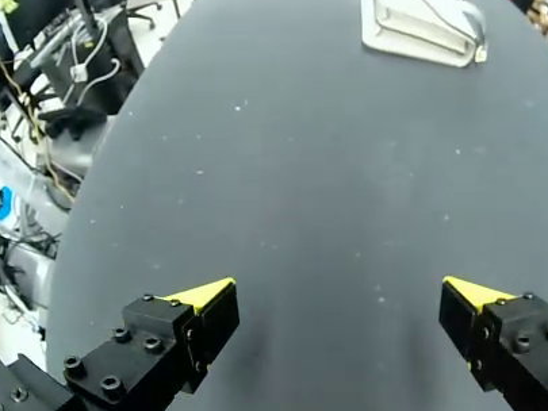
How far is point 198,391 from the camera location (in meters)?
0.15

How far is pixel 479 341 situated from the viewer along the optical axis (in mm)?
66

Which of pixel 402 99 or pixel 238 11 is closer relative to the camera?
pixel 402 99

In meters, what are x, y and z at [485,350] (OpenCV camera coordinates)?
(0.060, 0.047, 0.062)

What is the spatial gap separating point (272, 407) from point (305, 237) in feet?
0.39

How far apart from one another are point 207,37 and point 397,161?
0.957ft

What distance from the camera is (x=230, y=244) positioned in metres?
0.20

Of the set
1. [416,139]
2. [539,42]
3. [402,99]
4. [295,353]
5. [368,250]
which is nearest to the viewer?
[295,353]

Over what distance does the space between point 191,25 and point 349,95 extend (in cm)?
27.5

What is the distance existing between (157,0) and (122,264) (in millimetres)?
3041

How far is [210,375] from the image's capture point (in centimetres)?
16.0

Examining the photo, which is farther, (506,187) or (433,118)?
(433,118)

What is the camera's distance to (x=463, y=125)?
22.4 cm

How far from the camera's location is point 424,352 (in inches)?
5.86

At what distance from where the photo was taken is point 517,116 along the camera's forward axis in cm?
22.2

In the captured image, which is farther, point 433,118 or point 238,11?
point 238,11

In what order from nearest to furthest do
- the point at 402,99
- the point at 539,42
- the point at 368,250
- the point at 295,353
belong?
the point at 295,353 → the point at 368,250 → the point at 402,99 → the point at 539,42

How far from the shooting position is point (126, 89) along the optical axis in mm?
1120

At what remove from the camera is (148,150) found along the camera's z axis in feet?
0.81

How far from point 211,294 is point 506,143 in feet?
0.94

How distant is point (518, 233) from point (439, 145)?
0.11m

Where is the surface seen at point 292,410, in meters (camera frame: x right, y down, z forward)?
(0.003, 0.127, 0.145)

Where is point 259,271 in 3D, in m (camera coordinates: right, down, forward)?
(-0.011, 0.043, 0.188)
